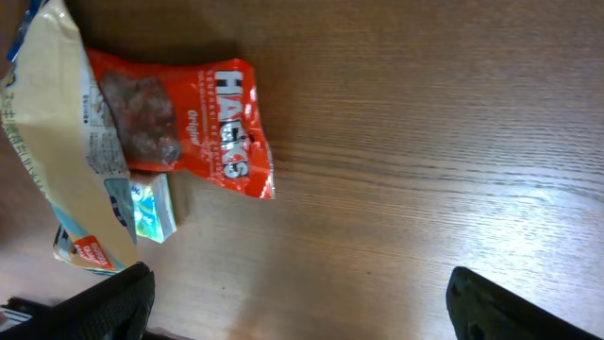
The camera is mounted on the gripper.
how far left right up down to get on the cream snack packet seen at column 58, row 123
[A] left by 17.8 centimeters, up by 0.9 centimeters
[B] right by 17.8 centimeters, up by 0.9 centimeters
A
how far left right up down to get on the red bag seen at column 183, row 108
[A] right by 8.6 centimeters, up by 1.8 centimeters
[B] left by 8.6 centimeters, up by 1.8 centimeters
B
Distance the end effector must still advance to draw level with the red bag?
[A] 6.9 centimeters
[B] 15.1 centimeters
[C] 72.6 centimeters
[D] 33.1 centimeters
B
